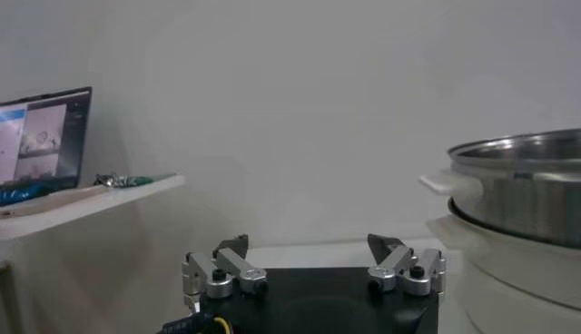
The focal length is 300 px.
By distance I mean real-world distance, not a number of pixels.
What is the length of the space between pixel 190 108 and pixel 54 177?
0.352 metres

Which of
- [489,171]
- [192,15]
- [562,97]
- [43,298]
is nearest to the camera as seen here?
[489,171]

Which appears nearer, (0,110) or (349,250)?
(349,250)

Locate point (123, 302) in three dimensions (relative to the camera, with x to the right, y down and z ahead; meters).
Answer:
(-0.519, 0.414, 0.913)

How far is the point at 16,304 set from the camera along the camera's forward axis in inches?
40.70

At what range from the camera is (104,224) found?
0.887m

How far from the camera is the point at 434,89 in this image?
62.9cm

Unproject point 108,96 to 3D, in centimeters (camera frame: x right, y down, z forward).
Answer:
(-51.0, -19.9, 82.4)

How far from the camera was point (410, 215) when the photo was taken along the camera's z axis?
26.69 inches

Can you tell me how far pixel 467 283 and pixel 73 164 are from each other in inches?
31.81

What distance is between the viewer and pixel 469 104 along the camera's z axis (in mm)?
618

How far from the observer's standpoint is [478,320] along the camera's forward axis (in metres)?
0.336

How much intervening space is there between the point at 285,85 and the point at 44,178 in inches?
24.08

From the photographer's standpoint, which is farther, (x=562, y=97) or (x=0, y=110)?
(x=0, y=110)

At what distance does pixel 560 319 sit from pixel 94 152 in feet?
3.351

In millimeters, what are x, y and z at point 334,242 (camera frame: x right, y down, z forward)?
(103, 180, 725)

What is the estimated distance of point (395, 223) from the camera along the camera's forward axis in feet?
2.258

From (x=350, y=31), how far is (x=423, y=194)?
39.5 cm

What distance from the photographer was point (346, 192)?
70.4 centimetres

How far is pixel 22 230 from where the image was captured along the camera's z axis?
0.339m

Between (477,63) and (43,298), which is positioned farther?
(43,298)

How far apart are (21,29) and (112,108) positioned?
1.203 feet

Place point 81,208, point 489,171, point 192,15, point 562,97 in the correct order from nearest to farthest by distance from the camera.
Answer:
1. point 489,171
2. point 81,208
3. point 562,97
4. point 192,15
